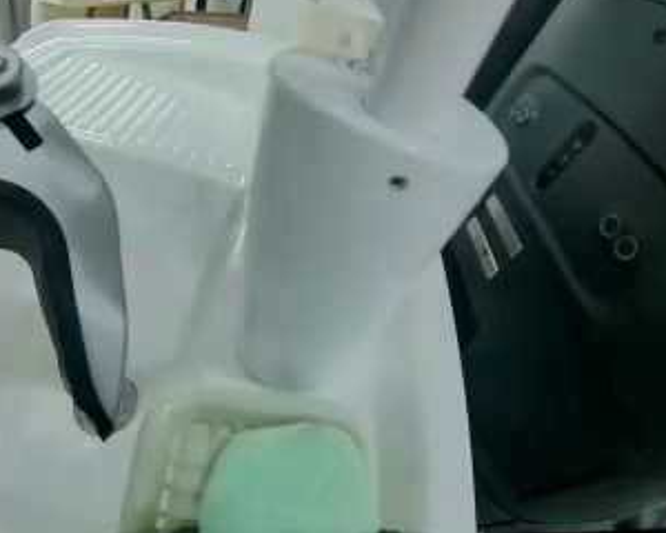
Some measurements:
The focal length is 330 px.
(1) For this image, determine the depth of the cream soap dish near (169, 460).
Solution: 3.9 in
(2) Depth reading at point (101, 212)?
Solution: 4.2 in
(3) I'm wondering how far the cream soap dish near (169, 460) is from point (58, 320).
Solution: 2.5 in
